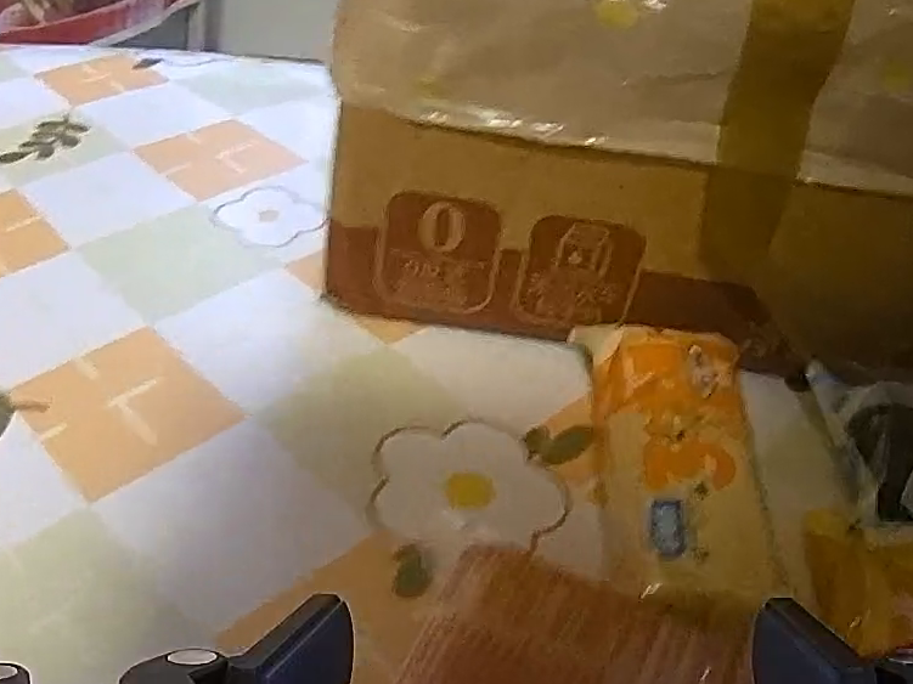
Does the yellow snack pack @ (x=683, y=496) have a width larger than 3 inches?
No.

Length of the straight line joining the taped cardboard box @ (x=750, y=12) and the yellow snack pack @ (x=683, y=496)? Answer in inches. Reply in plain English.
That's roughly 5.1 inches.

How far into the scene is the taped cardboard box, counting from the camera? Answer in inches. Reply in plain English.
That's 8.8 inches.

